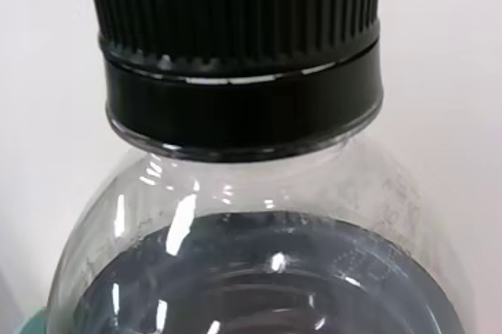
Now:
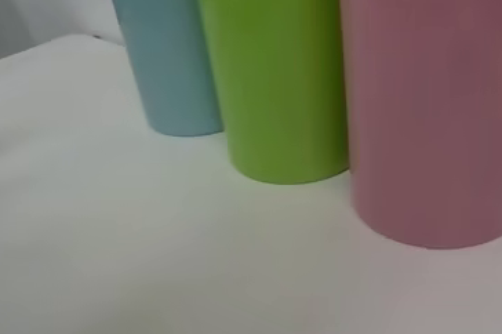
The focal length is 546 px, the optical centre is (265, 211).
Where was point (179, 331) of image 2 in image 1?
out of view
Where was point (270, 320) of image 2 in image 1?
out of view
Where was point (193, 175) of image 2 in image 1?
out of view
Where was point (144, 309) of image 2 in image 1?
out of view
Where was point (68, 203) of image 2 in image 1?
out of view
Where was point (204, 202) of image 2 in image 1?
out of view
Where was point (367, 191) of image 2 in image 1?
out of view
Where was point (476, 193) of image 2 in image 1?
out of view
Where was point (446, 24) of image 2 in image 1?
out of view
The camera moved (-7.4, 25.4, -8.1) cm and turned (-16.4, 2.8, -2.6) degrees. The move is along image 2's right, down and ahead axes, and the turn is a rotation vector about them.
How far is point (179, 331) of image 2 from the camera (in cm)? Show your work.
Same point in image 1: out of view, so can't triangulate
Estimated depth ≈ 40.1 cm
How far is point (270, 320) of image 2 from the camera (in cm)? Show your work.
Same point in image 1: out of view, so can't triangulate
Estimated depth ≈ 39.9 cm
